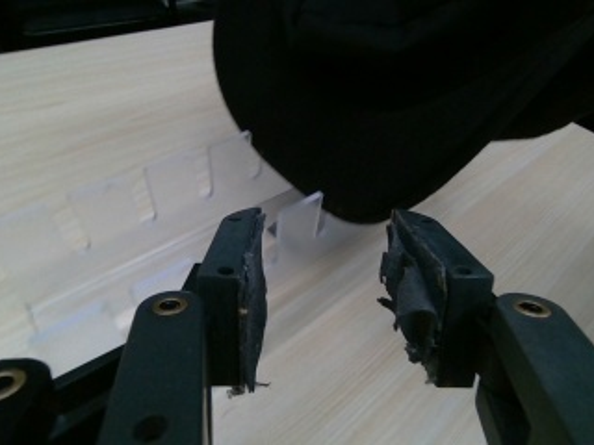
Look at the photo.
The cloth at (383, 93) is at a depth of 191 mm.
Of the spot at pixel (346, 180) and the spot at pixel (541, 184), the one in front from the camera's view is the spot at pixel (346, 180).
From where the picture was taken, the spot at pixel (407, 193) is about 191 mm away.
The camera is separated from the spot at pixel (28, 210) by 179 mm.
Judging by eye, the spot at pixel (340, 301) is 249 mm from the camera.
The camera sees the spot at pixel (310, 141) at a depth of 221 mm.
The estimated distance from the spot at pixel (346, 180) to the cloth at (383, 93) is 47 mm.
Measured from the camera, the spot at pixel (253, 101) is 238 mm away.
